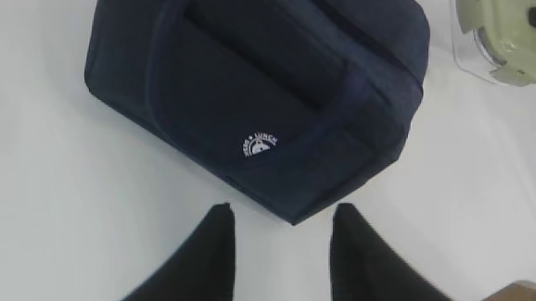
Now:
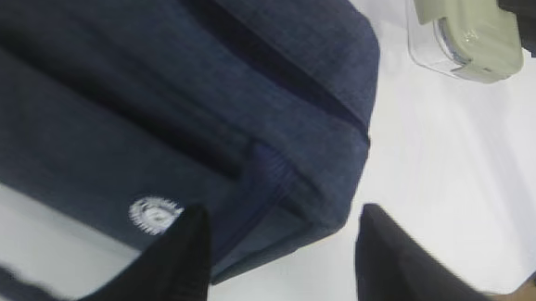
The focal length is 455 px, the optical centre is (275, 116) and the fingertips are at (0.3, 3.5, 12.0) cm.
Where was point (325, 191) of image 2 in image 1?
[393, 102]
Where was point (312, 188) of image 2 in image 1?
[384, 99]
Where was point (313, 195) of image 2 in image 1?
[385, 104]
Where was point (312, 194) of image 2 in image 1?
[384, 103]
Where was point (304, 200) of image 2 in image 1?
[378, 110]
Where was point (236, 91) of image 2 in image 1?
[333, 37]
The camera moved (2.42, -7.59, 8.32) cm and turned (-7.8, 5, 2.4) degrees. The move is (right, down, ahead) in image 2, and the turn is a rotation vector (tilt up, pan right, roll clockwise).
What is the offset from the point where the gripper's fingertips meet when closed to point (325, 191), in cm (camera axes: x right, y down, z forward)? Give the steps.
In image 1: (393, 102)
Lens distortion: small
Corrected for the turn = (393, 102) rotated by (7.8, -5, -2.4) degrees = (351, 36)
Parallax in y = 36 - 191 = -155 px
Pixels from centre = 36 - 116 = -80 px
Depth = (focal length · move down - pixels from centre · move ahead) / parallax = (455 · (-7.59) - (-80) · 8.32) / (-155) = (-3453.45 - (-665.6)) / (-155) = -2787.85 / (-155) = 18.0 cm
Right of the camera = (x - centre x) · depth / focal length = (325 - 275) · 18.0 / 455 = 2.0 cm
Down from the camera = (y - centre y) · depth / focal length = (191 - 116) · 18.0 / 455 = 3.0 cm
From the fingertips = (right, down, depth) - fingertips = (2.0, 3.0, 18.0) - (0.3, 3.5, 12.0) = (1.7, -0.5, 6.0) cm
Between the fingers? no
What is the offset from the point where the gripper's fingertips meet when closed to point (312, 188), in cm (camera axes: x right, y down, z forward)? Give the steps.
In image 1: (384, 99)
Lens distortion: small
Corrected for the turn = (384, 99) rotated by (7.8, -5, -2.4) degrees = (342, 33)
Parallax in y = 33 - 188 = -155 px
Pixels from centre = 33 - 116 = -83 px
Depth = (focal length · move down - pixels from centre · move ahead) / parallax = (455 · (-7.59) - (-83) · 8.32) / (-155) = (-3453.45 - (-690.56)) / (-155) = -2762.89 / (-155) = 17.8 cm
Right of the camera = (x - centre x) · depth / focal length = (312 - 275) · 17.8 / 455 = 1.4 cm
Down from the camera = (y - centre y) · depth / focal length = (188 - 116) · 17.8 / 455 = 2.8 cm
From the fingertips = (right, down, depth) - fingertips = (1.4, 2.8, 17.8) - (0.3, 3.5, 12.0) = (1.1, -0.7, 5.8) cm
Between the fingers? no
